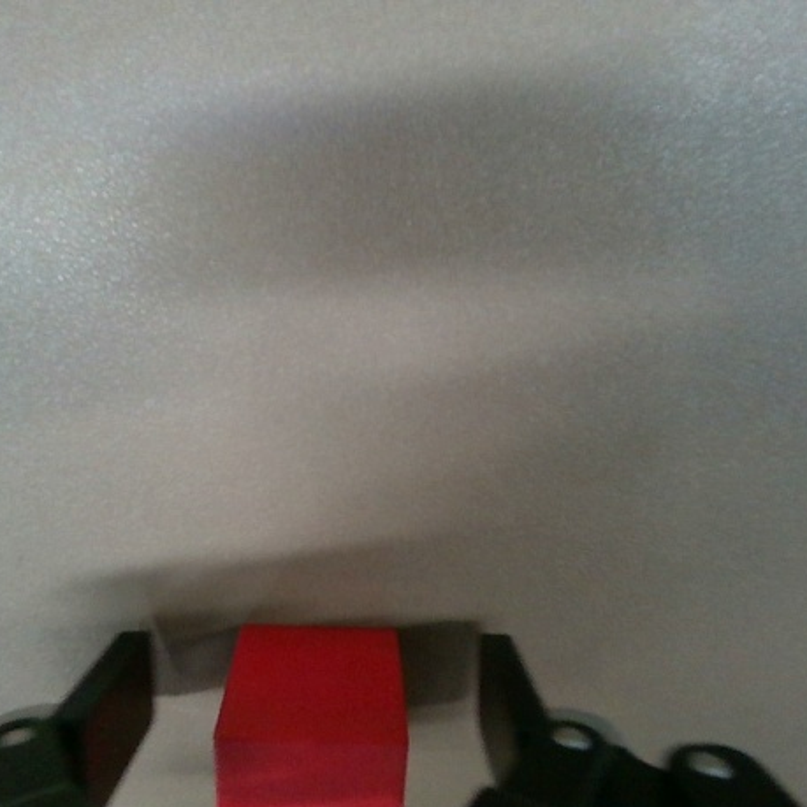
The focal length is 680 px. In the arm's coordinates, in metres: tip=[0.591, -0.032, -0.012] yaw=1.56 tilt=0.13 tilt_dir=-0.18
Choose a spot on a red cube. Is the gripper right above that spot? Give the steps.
Red cube: at (313, 721)
Going straight down, the gripper lands at: (316, 687)
Offset right in the picture: about 0.004 m
Offset up in the picture: about 0.015 m (measured parallel to the ground, though from here the point appears below the landing spot)
Picture right, in the arm's axes = (cos(yaw), sin(yaw)) = (cos(1.56), sin(1.56)) = (0.011, 1.000)
Picture up, in the arm's axes = (-sin(yaw), cos(yaw)) = (-1.000, 0.011)
Move = offset right * picture right + offset up * picture up = 0.004 * (0.011, 1.000) + 0.015 * (-1.000, 0.011) = (-0.015, 0.004) m
New position = tip + move = (0.591, -0.032) + (-0.015, 0.004) = (0.576, -0.028) m
Distance to move = sqrt((-0.015)^2 + 0.004^2) = 0.016 m
Lined up (within 0.02 m)? 0.016 < 0.02, so yes
